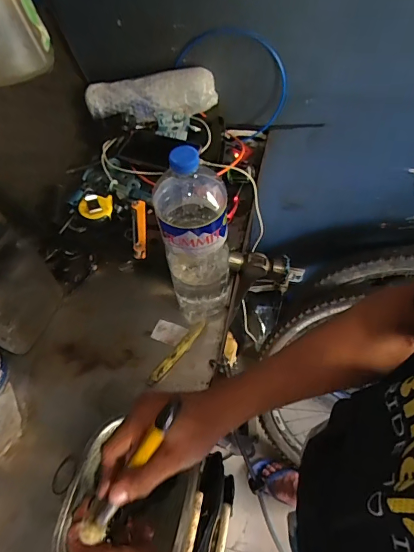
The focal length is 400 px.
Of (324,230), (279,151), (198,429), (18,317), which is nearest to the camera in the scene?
(198,429)

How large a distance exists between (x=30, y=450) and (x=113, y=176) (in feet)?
1.555

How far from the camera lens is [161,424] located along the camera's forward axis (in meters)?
0.365

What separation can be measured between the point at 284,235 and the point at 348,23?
0.602 meters

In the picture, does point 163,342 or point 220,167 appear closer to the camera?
point 163,342

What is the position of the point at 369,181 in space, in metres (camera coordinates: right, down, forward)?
(0.384, -0.222, 0.947)

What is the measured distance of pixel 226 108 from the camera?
0.841 metres

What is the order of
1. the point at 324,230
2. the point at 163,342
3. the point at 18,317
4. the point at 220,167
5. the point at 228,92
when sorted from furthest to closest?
the point at 324,230
the point at 228,92
the point at 220,167
the point at 163,342
the point at 18,317

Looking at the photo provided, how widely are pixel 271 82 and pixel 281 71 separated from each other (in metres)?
0.027

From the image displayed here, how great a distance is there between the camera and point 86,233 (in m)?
0.695

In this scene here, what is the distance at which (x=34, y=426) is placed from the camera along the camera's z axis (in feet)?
1.895

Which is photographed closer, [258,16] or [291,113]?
[258,16]

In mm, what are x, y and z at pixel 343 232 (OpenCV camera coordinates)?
(370, -118, 1088)

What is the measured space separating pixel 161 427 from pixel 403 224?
0.890 meters

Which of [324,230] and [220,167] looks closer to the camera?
[220,167]

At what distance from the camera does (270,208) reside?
1.071 m

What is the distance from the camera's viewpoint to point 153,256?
0.686 meters

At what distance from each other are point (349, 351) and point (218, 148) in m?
0.500

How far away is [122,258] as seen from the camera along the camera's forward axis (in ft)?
2.311

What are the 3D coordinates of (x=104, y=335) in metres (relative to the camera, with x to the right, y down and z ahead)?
(-0.170, 0.098, 0.654)

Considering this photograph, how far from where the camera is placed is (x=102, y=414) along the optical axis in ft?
1.920

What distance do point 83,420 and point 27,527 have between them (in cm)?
14.6

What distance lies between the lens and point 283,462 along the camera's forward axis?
1.234 metres
